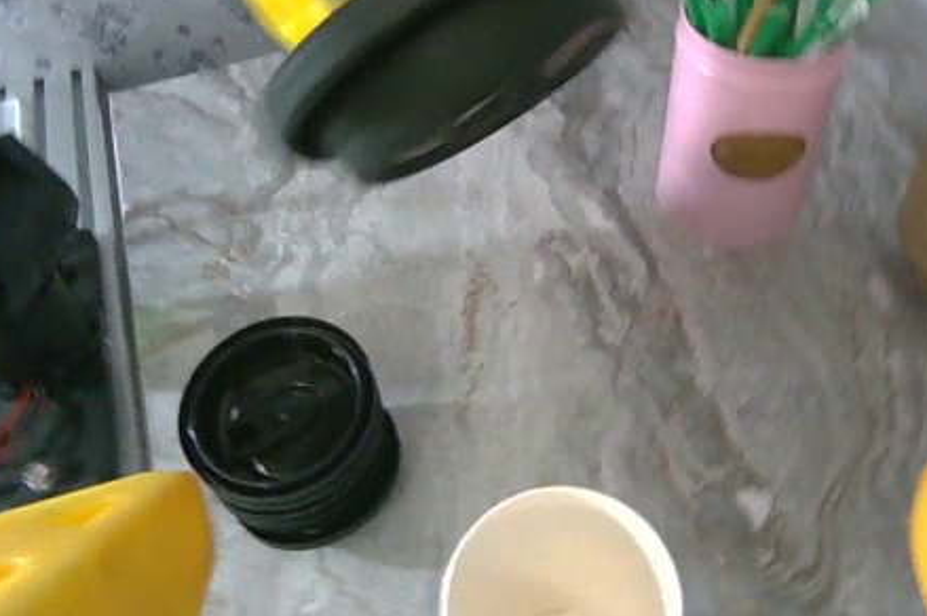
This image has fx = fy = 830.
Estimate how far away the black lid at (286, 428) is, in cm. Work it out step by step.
Actual size ≈ 11.1 cm
Endpoints: (238, 331), (340, 535)
Size in the image = √((340 − 238)² + (535 − 331)²) = 228 px
Distance = focal length × actual size / size in the image = 830 × 11.1 / 228 = 40.4 cm
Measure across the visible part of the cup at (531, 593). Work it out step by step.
Actual size ≈ 8.8 cm
Endpoints: (442, 593), (680, 593)
Size in the image = 680 − 442 = 238 px
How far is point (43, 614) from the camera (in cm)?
6.5
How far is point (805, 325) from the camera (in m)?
0.520
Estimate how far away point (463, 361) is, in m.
0.502
